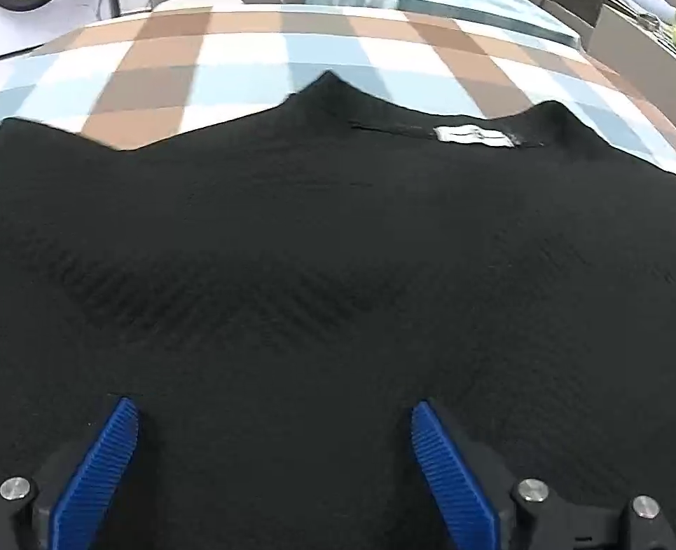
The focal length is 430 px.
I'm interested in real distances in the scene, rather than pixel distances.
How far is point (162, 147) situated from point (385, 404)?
17.9cm

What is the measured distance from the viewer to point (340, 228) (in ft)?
0.59

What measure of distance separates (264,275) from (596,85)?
504 millimetres

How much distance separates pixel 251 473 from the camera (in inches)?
4.50

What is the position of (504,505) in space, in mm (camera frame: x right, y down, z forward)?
(35, 45, 72)

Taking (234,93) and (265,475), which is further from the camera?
(234,93)

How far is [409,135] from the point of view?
0.815 feet

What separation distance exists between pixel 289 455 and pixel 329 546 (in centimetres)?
3.1

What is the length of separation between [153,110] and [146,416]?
0.697 ft

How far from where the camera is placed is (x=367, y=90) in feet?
0.98

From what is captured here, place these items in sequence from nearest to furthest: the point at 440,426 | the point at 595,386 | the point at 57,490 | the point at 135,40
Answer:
the point at 57,490, the point at 440,426, the point at 595,386, the point at 135,40

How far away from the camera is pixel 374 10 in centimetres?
44.5

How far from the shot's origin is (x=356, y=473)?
119 millimetres

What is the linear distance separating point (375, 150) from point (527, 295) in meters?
0.11

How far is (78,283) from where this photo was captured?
0.14 m

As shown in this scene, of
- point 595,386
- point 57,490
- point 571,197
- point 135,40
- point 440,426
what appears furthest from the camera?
point 135,40

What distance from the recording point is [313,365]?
14.1 cm

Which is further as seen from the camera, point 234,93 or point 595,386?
point 234,93

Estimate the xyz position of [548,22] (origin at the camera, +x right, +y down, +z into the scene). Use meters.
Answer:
(0.690, -0.775, 1.053)

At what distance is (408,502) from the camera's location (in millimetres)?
115

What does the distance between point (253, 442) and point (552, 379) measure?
110 millimetres

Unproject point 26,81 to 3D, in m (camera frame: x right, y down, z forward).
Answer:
(-0.261, -0.174, 0.272)

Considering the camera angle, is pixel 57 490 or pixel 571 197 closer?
pixel 57 490
